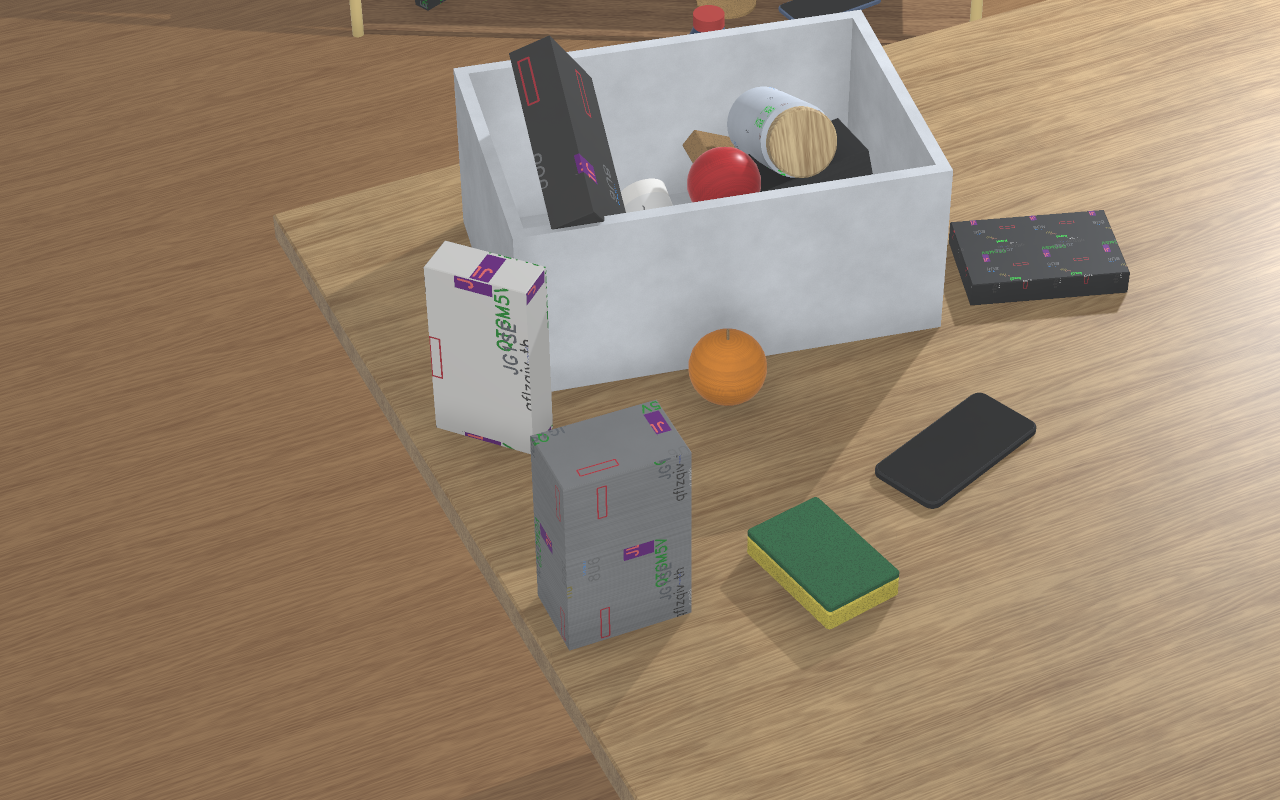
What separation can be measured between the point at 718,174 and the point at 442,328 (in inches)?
10.59

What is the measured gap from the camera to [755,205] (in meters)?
2.249

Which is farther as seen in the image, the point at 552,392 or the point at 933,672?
the point at 552,392

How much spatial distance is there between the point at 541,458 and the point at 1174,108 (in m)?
0.928

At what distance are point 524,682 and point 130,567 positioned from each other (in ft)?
1.602

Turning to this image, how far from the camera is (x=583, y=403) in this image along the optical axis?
2312 mm

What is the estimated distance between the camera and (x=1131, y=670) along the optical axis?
2.066 meters

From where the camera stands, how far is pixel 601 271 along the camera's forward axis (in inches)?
88.73

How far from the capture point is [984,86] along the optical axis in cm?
267.3

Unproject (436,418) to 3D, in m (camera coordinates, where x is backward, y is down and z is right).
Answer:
(-2.282, 0.016, -0.172)

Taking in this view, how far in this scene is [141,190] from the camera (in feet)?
11.824

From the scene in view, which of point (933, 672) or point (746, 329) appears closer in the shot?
point (933, 672)

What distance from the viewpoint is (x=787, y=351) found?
236.1cm

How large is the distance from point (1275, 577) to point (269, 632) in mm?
1240

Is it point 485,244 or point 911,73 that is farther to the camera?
point 911,73

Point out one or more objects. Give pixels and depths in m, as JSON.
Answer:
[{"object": "box", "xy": [1038, 257], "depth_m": 2.422}]

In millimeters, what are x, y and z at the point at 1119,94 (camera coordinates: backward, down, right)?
(-2660, -302, 474)

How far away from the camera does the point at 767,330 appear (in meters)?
2.340
